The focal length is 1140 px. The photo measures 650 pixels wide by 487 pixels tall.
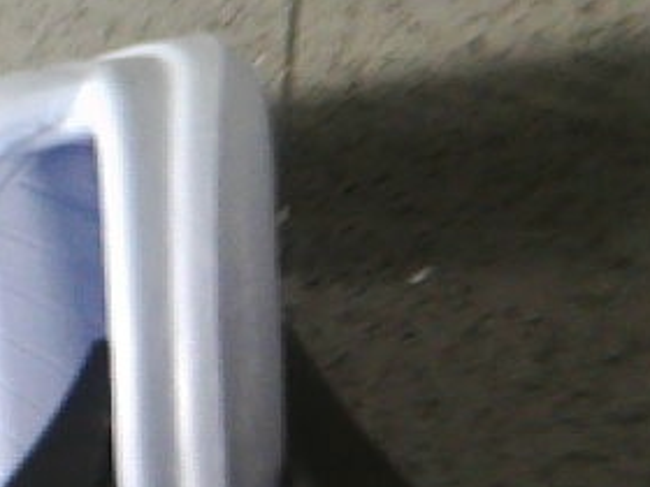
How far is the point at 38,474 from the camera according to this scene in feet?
0.283

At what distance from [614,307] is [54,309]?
0.329 feet

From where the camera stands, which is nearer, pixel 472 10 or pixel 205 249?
pixel 205 249

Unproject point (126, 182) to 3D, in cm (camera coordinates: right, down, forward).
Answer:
(-1.7, -0.5, 9.6)

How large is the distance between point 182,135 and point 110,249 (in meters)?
0.012

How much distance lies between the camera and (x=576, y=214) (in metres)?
0.217

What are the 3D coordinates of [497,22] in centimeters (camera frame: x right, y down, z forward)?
(3.5, -4.5, 23.6)

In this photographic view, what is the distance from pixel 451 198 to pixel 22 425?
0.106 m

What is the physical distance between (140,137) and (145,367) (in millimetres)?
19

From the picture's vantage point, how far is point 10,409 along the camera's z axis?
163 mm

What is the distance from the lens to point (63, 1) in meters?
0.347

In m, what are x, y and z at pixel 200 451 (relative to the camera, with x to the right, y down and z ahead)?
(-0.010, 0.016, 0.092)

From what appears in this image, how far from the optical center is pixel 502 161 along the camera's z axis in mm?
230

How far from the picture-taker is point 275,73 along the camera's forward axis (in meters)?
0.276

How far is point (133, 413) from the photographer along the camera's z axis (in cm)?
9.1

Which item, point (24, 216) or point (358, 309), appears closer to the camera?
point (24, 216)

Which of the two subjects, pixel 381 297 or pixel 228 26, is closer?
pixel 381 297

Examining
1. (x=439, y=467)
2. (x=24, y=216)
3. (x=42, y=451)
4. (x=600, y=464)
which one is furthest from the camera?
(x=439, y=467)

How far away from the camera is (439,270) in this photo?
0.235m

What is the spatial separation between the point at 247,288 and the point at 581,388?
0.419ft

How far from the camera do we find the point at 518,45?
0.231 metres

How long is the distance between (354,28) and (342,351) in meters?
0.073

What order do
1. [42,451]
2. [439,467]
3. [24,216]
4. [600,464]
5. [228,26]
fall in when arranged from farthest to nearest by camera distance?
1. [228,26]
2. [439,467]
3. [600,464]
4. [24,216]
5. [42,451]
